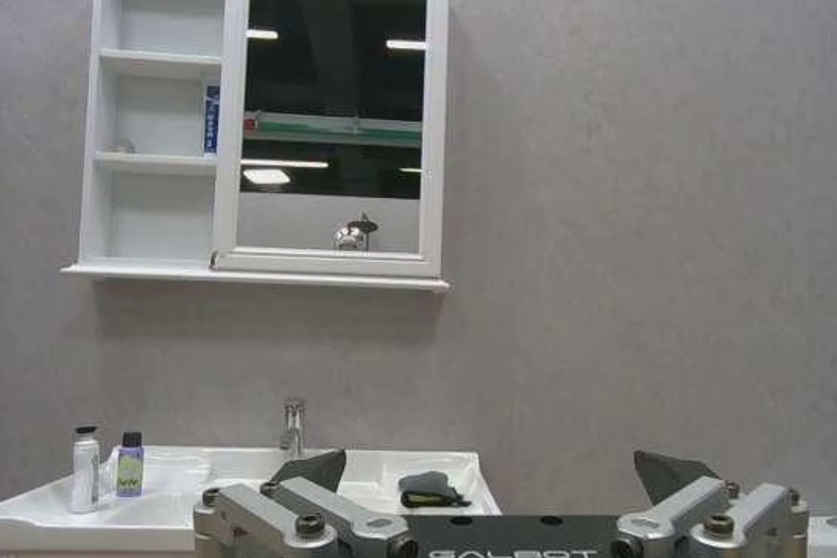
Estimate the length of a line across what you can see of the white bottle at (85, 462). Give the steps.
True span ≈ 14.5 cm
Edges: (83, 512), (88, 426)
Span in the image = √((88 - 83)² + (512 - 426)²) = 86 px
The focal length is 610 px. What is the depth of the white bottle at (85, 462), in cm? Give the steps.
Distance = focal length · true span / span in the image = 610 · 14.5 / 86 = 102.8 cm
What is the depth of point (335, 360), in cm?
136.1
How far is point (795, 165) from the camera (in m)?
1.443
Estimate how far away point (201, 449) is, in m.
1.324
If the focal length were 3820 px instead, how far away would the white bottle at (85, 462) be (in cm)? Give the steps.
Distance = focal length · true span / span in the image = 3820 · 14.5 / 86 = 644.1 cm
